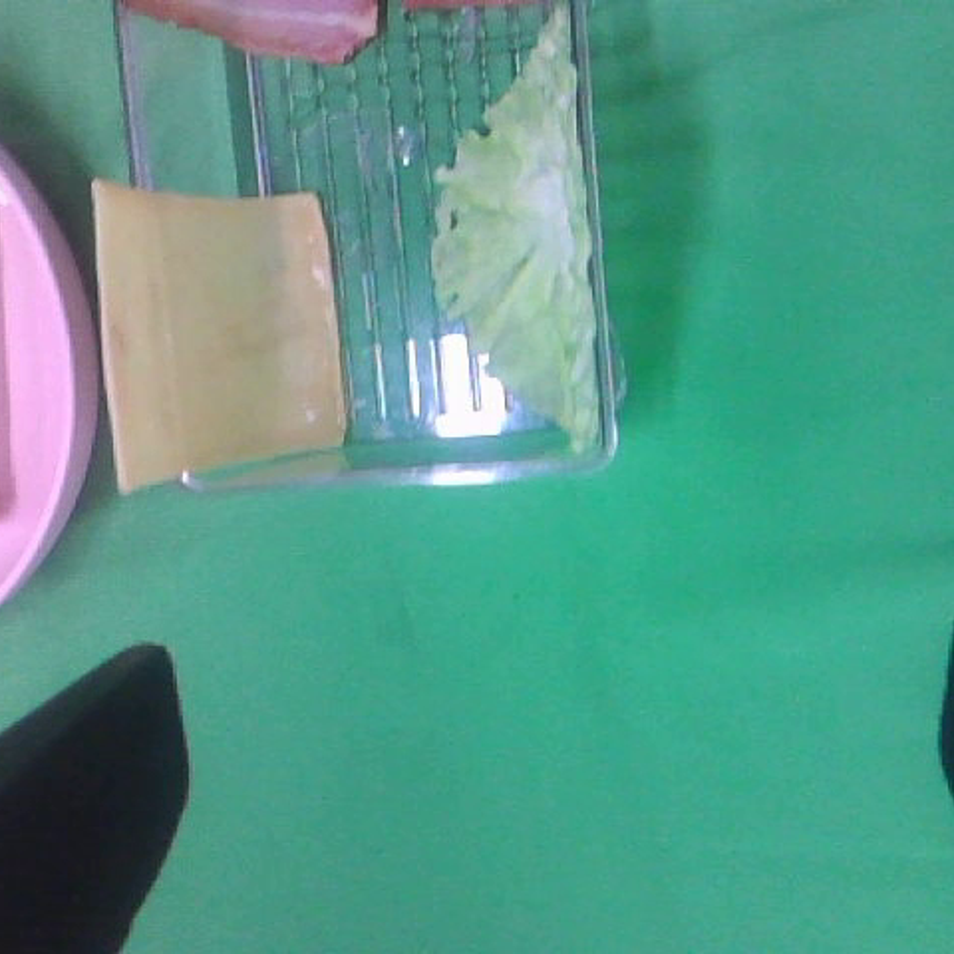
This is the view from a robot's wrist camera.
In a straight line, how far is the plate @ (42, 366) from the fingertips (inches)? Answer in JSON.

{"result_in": 11.3}

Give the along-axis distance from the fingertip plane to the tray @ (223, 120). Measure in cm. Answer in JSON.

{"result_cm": 24.2}

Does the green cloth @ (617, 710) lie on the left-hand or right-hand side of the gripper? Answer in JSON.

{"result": "right"}

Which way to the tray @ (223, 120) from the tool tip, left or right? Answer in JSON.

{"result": "left"}

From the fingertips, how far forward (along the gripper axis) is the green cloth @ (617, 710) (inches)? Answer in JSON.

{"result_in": 6.6}

